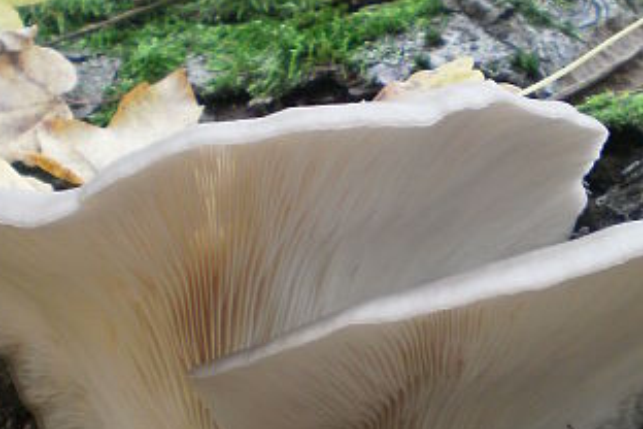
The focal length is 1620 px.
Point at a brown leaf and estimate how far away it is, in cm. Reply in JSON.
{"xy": [114, 139], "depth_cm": 33.1}
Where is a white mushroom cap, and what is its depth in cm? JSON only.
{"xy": [229, 252], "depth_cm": 28.8}
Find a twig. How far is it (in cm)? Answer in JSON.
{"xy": [608, 42], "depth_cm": 35.1}
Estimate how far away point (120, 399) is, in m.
0.307
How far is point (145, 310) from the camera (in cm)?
29.3
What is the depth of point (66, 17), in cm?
39.5
